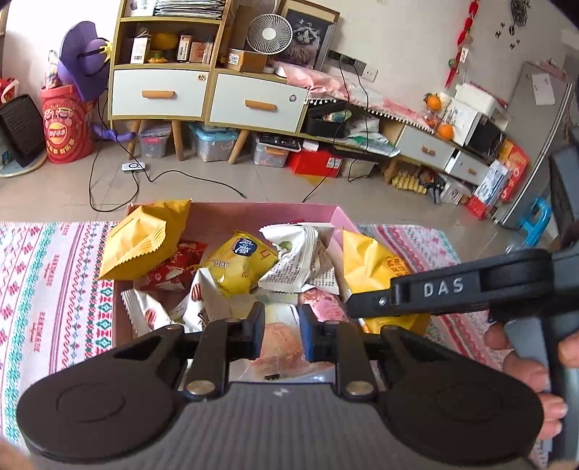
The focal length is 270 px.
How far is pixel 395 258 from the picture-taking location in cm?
19.6

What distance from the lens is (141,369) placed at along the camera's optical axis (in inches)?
2.43

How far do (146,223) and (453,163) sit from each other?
1744 millimetres

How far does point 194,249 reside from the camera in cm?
24.4

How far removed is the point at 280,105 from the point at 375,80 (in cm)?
68.1

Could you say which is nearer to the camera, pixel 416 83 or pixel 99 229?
pixel 99 229

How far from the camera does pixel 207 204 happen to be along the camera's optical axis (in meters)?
0.28

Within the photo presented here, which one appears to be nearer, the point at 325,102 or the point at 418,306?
the point at 418,306

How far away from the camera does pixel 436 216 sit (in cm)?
139.1

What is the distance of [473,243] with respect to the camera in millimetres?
1340

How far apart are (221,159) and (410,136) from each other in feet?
3.14

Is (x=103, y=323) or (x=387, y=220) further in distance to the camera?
(x=387, y=220)

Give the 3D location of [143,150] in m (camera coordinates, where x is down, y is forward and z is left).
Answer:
(-0.406, 0.965, 0.571)

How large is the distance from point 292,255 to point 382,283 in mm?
80

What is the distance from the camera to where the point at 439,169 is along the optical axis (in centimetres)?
142.2

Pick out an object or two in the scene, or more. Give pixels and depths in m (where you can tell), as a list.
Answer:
- red tub (65, 130): 0.756 m
- yellow packet (141, 238): 0.167 m
- pink box (267, 213): 0.310 m
- drawer cabinet (200, 94): 0.845 m
- clear-wrapped orange cracker packet (280, 343)

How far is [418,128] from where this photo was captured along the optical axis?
1168 mm

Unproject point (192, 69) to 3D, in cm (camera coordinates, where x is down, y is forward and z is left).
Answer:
(-63.4, 76.9, 31.5)
